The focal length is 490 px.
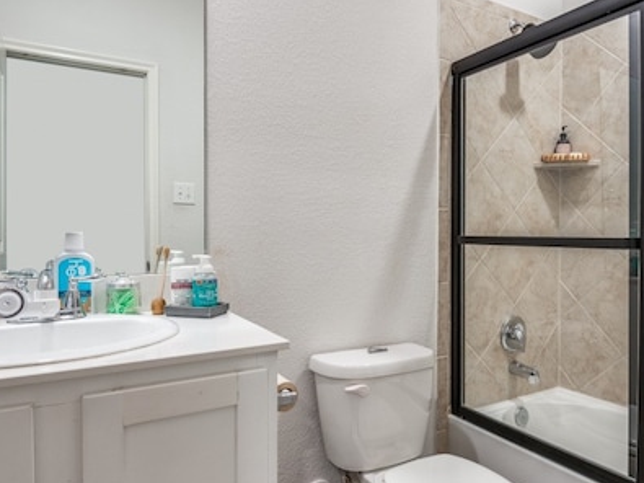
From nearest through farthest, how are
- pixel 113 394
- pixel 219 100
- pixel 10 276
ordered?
pixel 113 394 → pixel 10 276 → pixel 219 100

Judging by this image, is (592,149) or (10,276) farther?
(592,149)

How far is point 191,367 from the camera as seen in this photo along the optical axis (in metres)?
0.90

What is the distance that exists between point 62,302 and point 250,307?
0.51 meters

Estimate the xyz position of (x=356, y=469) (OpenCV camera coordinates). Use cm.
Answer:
(11, 72, 154)

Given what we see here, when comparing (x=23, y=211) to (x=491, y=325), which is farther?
(x=491, y=325)

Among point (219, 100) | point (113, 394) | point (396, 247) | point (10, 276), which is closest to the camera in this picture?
point (113, 394)

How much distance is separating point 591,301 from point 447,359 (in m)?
0.57

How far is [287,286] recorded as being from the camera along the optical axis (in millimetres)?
1597

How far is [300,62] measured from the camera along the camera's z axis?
5.27 ft

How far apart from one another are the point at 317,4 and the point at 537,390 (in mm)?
1612

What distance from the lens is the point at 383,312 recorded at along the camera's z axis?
176 cm

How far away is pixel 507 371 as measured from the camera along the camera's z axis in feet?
6.13

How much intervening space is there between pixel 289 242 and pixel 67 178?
635 millimetres

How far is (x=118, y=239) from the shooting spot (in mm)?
1391

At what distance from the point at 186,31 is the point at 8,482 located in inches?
46.2

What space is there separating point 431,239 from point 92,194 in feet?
3.78

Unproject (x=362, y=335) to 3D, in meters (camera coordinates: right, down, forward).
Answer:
(0.15, 0.33, 1.72)

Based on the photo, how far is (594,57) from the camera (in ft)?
4.98

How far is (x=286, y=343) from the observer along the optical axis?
3.16ft

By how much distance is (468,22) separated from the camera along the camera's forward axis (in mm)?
1928

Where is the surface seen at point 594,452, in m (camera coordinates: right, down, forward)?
(0.84, 0.65, 1.44)
